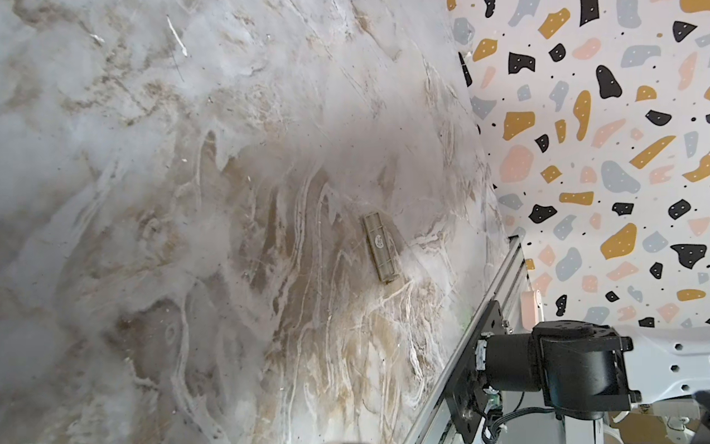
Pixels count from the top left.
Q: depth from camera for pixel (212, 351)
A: 19.0 cm
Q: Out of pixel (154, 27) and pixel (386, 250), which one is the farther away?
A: Pixel (386, 250)
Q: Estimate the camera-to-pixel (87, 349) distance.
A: 15.0 cm
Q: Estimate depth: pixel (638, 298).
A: 62.9 cm
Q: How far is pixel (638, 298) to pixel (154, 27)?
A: 75.6 cm
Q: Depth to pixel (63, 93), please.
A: 17.0 cm
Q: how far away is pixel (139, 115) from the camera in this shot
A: 19.4 cm
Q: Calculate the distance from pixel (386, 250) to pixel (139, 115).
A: 20.8 cm
